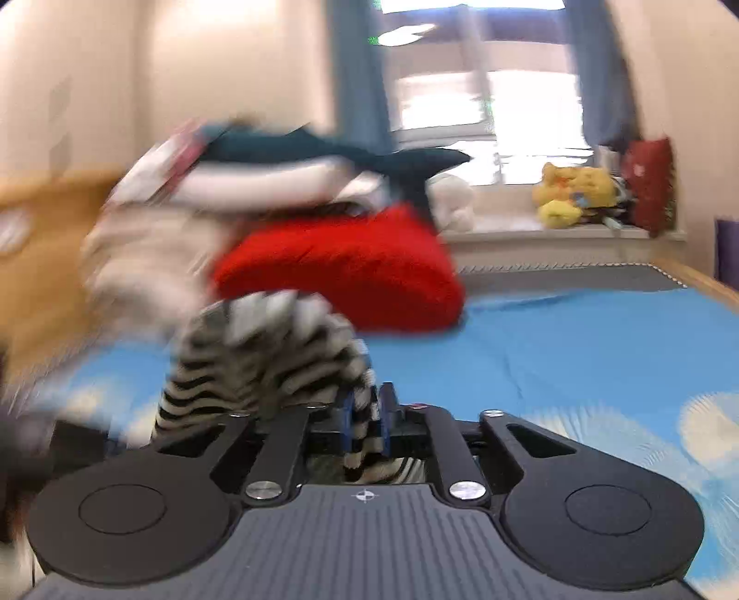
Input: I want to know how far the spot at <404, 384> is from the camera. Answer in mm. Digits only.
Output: 492
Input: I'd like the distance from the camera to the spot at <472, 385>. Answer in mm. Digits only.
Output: 458
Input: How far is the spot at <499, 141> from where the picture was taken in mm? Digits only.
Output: 1634
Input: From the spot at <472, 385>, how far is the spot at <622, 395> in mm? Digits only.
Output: 220
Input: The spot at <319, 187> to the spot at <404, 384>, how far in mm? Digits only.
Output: 400
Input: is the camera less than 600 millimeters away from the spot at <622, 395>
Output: Yes
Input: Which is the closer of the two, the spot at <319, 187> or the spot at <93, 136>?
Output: spot at <319, 187>
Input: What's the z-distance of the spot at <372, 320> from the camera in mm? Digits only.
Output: 630
